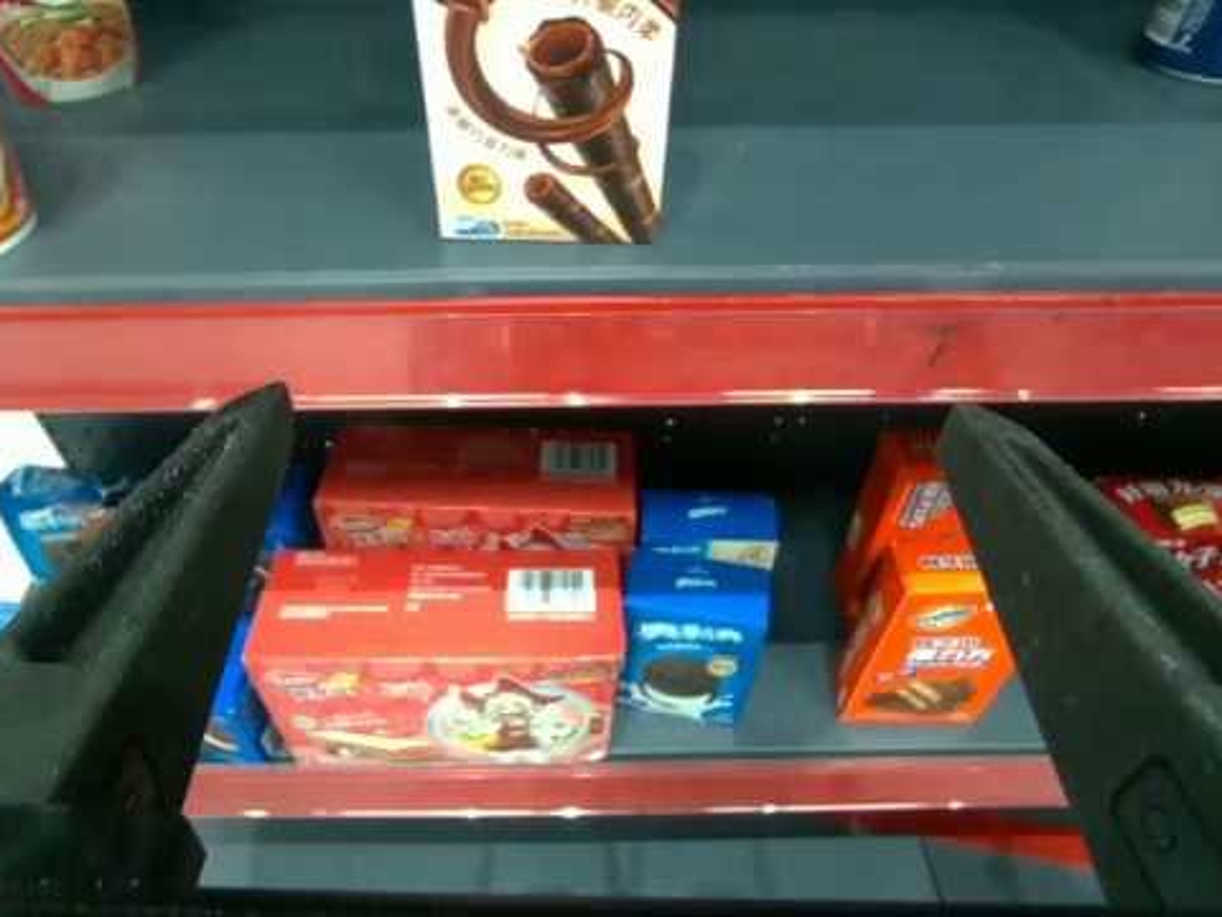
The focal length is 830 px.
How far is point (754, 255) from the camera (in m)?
0.31
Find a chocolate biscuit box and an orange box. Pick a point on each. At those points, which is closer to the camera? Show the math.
Chocolate biscuit box: pixel (546, 75), depth ≈ 27.4 cm
Orange box: pixel (925, 663), depth ≈ 56.2 cm
Comparison: 27.4 < 56.2
Answer: chocolate biscuit box
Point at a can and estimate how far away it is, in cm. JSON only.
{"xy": [1215, 39], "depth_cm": 41.2}
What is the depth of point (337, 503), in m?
0.55
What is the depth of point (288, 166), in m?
0.35
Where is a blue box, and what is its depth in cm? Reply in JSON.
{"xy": [693, 599], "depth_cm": 53.7}
